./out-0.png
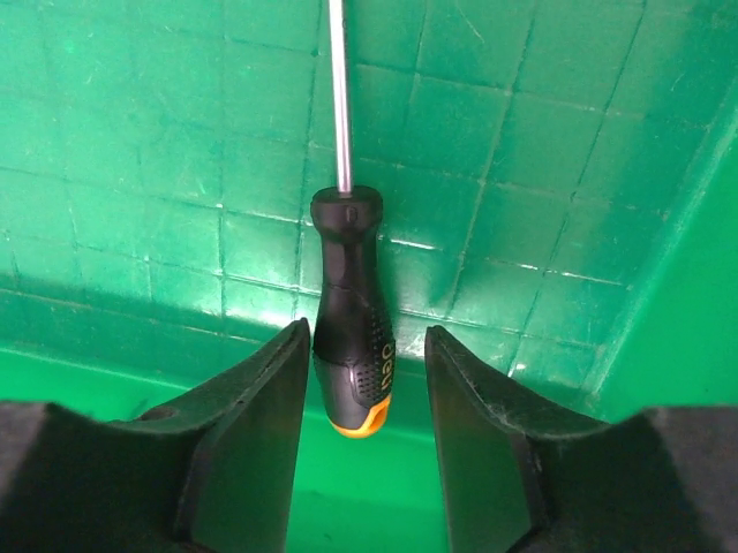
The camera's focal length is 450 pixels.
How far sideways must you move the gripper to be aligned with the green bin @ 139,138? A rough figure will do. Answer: Laterally, the green bin @ 139,138 lies away from the gripper tips by 7 cm to the left.
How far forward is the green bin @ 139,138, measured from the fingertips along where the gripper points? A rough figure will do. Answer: The approach depth from the fingertips to the green bin @ 139,138 is about 4 cm.
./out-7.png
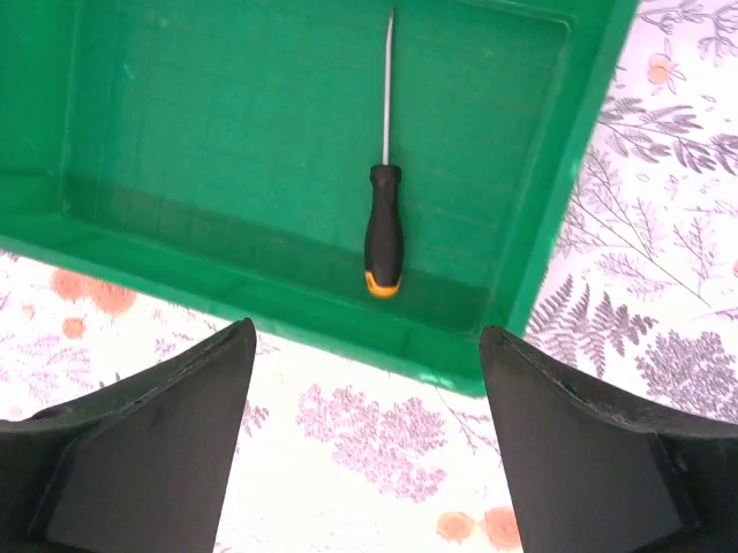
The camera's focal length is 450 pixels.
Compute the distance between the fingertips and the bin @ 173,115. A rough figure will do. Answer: Measured from the fingertips, the bin @ 173,115 is 27 cm away.
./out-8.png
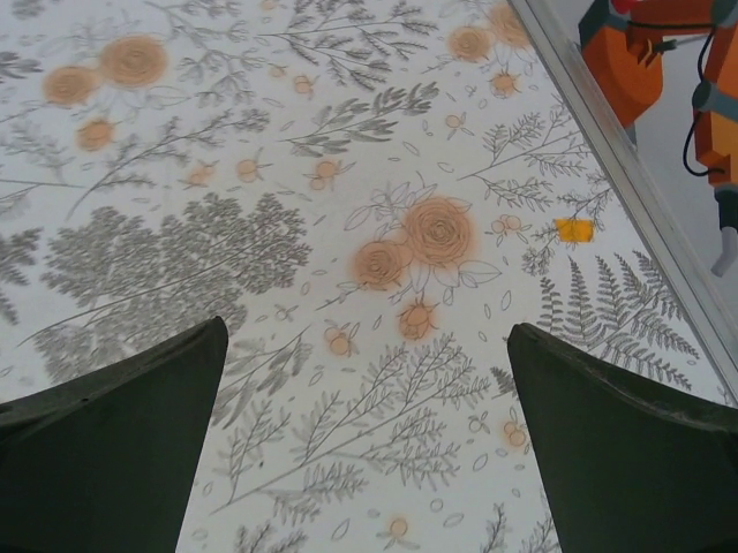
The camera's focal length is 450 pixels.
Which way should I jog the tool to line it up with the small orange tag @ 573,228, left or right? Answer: Aligning the TCP with the small orange tag @ 573,228 requires a shift to the right.
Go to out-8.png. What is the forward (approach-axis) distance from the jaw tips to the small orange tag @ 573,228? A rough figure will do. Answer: The along-axis distance from the fingertips to the small orange tag @ 573,228 works out to 12 cm.
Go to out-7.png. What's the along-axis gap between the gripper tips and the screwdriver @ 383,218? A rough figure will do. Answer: Along the tool axis, the screwdriver @ 383,218 sits beyond the tool tip by 14 cm.
